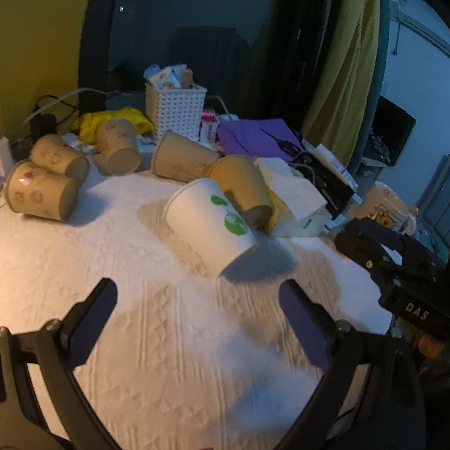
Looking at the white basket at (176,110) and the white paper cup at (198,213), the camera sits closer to the white paper cup.
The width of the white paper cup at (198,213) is 6 cm.
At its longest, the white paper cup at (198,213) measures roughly 8 cm.
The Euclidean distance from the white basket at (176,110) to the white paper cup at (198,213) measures 26 cm.
